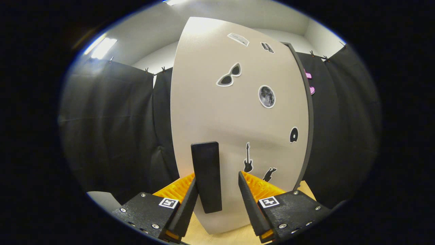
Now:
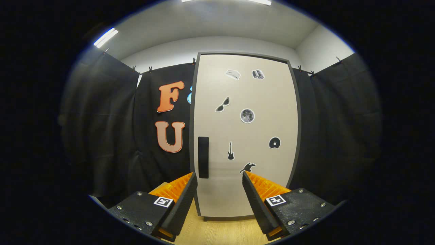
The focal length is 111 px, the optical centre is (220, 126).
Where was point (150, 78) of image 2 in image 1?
[164, 77]
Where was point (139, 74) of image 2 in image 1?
[153, 75]
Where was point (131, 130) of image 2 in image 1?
[152, 128]
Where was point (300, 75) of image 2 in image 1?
[314, 60]
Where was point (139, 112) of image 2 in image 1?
[158, 109]
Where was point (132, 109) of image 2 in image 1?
[151, 108]
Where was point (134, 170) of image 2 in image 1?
[156, 165]
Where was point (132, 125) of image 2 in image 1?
[153, 122]
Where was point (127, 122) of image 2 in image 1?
[148, 120]
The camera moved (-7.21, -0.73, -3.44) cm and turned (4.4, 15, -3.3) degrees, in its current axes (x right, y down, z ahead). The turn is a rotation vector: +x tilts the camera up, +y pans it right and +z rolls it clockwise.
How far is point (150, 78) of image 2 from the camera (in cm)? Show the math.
Match in image 1: (164, 77)
Lens distortion: too large to triangulate
Estimated depth: about 82.2 cm
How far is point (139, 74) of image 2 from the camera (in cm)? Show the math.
Match in image 1: (153, 75)
Lens distortion: too large to triangulate
Estimated depth: about 80.2 cm
